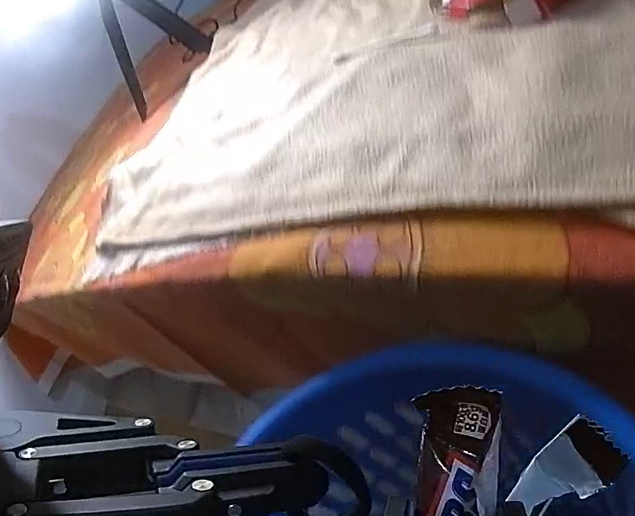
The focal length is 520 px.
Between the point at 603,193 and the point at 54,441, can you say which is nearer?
the point at 603,193

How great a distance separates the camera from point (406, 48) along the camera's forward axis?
0.270m

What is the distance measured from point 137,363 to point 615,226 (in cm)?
55.8

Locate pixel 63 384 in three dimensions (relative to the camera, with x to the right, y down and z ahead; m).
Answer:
(-0.469, 0.194, 0.839)

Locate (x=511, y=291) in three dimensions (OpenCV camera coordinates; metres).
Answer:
(0.066, 0.010, 0.168)

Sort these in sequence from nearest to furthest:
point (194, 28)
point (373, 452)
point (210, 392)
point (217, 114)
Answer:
point (373, 452) < point (217, 114) < point (194, 28) < point (210, 392)

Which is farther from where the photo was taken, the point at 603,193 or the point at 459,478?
the point at 603,193

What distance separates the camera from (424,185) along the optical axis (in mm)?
201

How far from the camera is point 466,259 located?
17.4 centimetres

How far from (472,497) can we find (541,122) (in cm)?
14.1

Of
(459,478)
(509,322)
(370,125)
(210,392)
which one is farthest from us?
(210,392)

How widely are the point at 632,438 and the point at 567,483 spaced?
0.153 ft

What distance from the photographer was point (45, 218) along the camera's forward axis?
0.686 metres

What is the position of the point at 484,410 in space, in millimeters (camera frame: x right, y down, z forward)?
(40, 37, 117)

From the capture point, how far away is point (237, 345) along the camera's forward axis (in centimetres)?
34.2

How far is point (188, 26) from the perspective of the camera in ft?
1.641

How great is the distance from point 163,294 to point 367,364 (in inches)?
5.80

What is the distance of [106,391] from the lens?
0.903 metres

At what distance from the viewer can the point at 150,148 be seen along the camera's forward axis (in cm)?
43.8

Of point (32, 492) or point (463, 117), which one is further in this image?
point (463, 117)

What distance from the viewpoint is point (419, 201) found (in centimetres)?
19.7

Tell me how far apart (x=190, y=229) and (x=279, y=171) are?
6.7 cm
